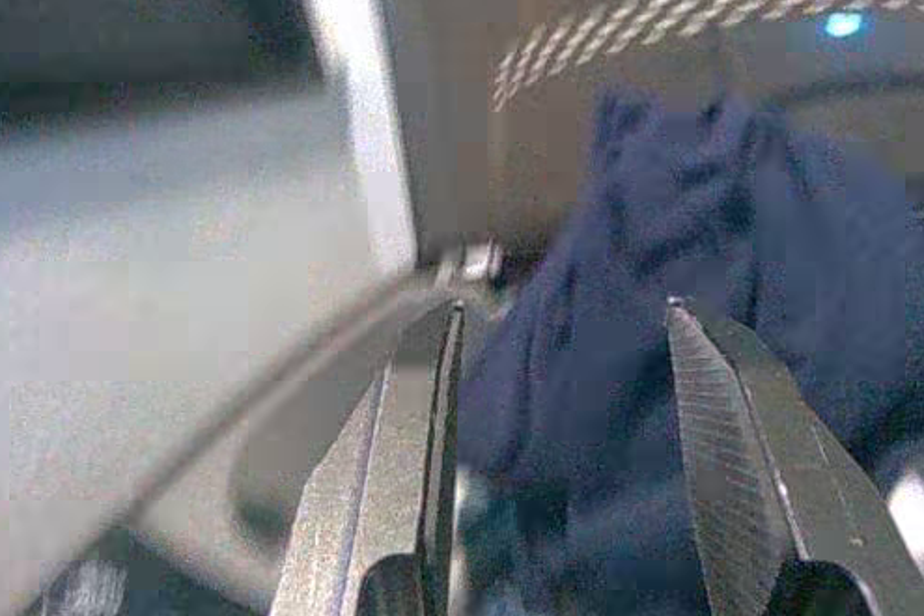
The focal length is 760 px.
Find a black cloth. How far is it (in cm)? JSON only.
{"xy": [734, 211], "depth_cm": 29.6}
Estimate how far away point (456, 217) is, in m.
0.543
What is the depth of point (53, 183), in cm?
49.3
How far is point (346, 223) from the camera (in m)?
0.740
